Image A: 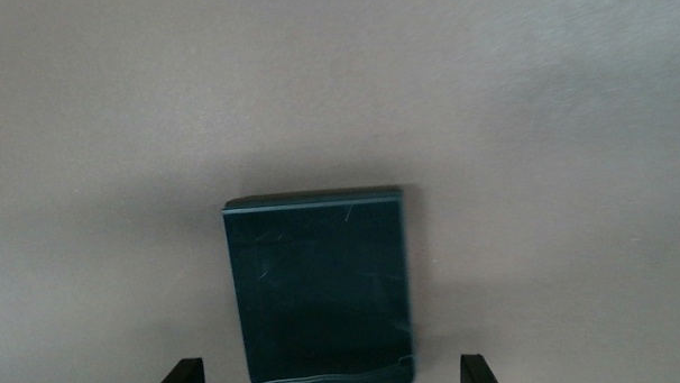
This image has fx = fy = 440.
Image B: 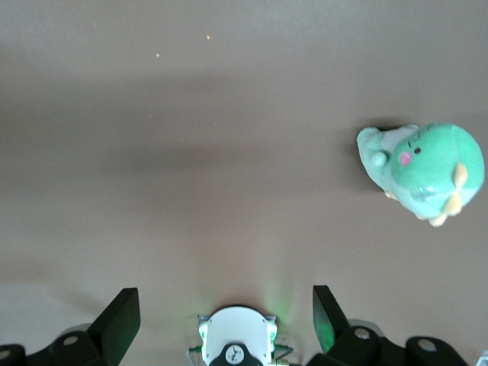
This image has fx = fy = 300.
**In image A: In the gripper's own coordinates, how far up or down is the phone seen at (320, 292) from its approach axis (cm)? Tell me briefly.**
Estimate: 2.5 centimeters up.

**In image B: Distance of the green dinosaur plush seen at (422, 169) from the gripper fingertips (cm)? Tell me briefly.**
Around 30.6 centimeters to the green dinosaur plush seen at (422, 169).

